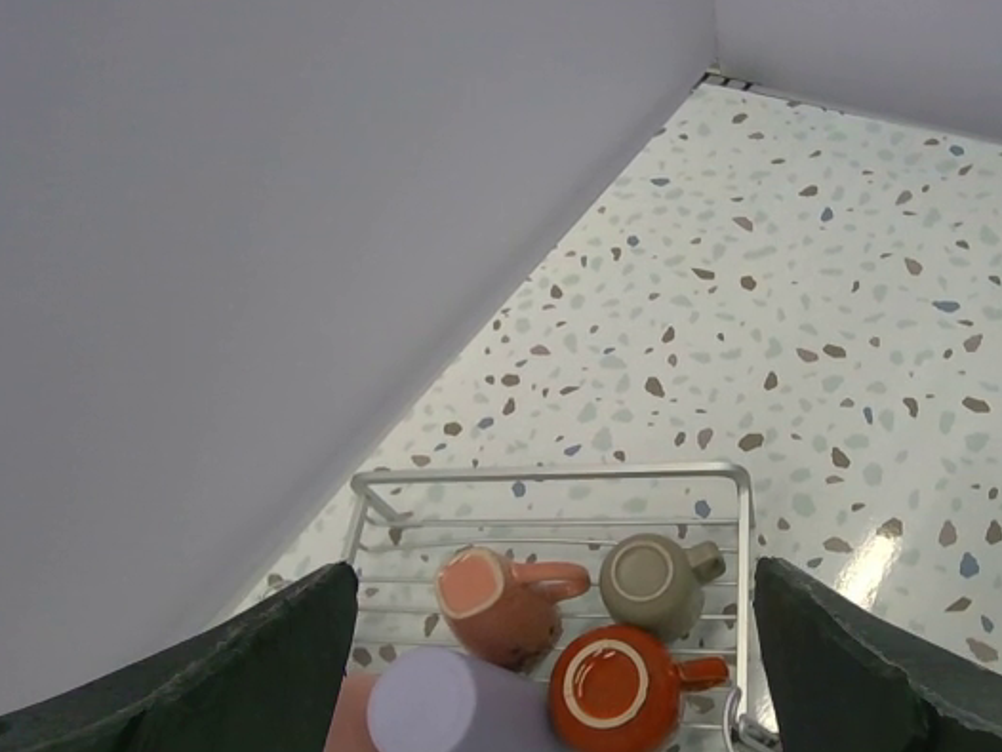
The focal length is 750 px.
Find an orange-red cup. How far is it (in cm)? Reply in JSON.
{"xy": [616, 693], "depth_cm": 42.4}
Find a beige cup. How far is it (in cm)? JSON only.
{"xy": [654, 581], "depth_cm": 45.8}
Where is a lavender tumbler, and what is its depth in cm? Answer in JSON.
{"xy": [456, 726], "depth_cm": 36.4}
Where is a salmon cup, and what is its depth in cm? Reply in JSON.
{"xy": [486, 593], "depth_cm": 44.3}
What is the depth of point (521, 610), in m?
0.46
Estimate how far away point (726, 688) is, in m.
0.51
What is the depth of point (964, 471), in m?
0.55
